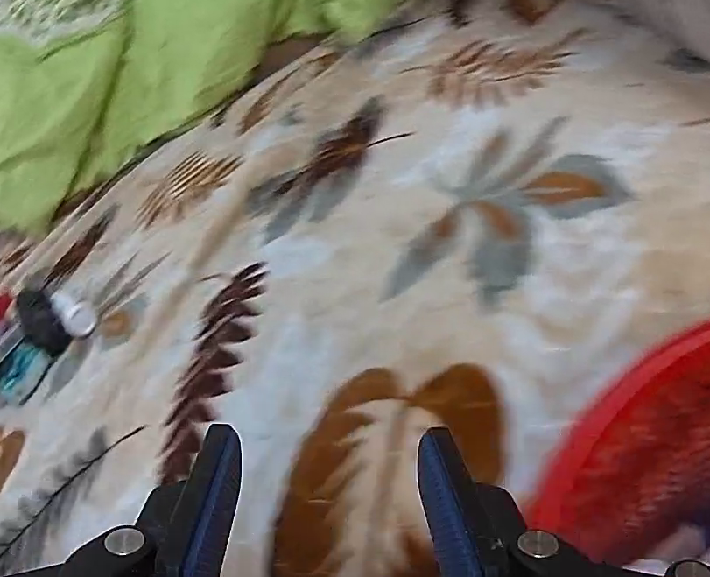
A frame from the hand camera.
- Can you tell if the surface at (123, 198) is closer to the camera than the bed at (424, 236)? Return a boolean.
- False
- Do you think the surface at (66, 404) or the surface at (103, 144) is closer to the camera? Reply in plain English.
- Comparing how far the surface at (66, 404) and the surface at (103, 144) are from the camera, the nearer is the surface at (66, 404).
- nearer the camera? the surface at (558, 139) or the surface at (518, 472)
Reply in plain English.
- Of the surface at (558, 139) and the surface at (518, 472), the lower depth value goes to the surface at (518, 472).
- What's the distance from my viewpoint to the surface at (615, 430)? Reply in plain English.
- Along the camera's viewing axis, the surface at (615, 430) is 0.194 m out.
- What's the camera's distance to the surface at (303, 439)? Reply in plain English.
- The range from the camera to the surface at (303, 439) is 0.260 m.
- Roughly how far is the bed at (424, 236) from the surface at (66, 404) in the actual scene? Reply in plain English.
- Straight-line distance, the bed at (424, 236) to the surface at (66, 404): 0.302 m.
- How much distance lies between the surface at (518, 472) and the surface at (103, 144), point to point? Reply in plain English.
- Taking depth into account, the surface at (518, 472) and the surface at (103, 144) are 0.728 m apart.
